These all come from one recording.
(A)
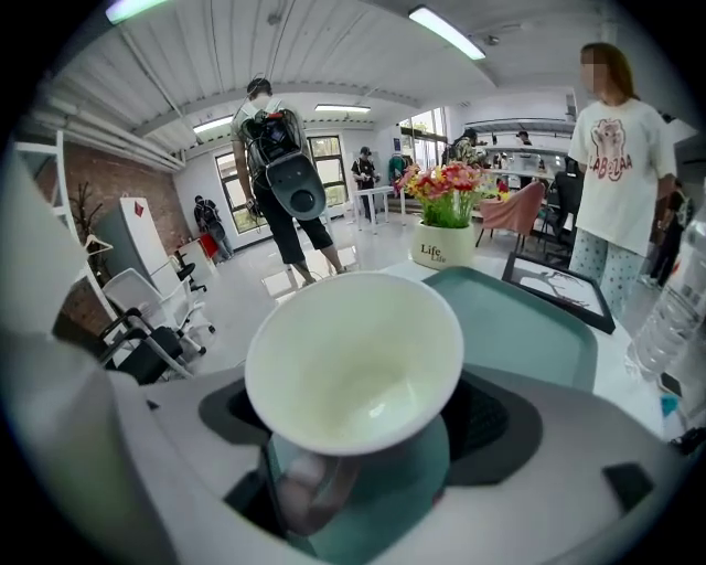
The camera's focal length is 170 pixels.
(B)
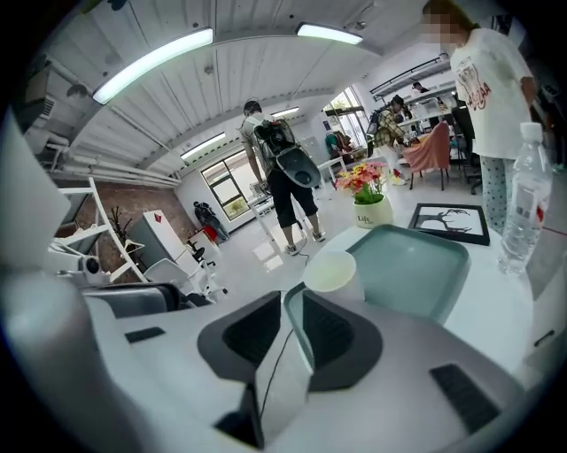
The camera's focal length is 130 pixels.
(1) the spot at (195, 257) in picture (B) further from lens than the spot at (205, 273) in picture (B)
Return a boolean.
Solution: true
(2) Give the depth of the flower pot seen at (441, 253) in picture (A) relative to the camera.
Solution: ~271 millimetres
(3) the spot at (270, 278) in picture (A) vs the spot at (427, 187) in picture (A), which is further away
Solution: the spot at (270, 278) in picture (A)
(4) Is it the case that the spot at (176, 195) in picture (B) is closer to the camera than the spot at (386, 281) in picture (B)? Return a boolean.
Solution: false
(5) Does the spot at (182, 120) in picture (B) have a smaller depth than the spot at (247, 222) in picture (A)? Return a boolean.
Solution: true
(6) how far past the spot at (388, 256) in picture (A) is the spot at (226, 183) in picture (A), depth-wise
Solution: ~1019 millimetres
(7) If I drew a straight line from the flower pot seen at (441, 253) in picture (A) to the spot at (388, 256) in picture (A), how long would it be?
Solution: ~1735 millimetres
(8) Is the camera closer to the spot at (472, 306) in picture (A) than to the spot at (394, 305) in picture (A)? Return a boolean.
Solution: false
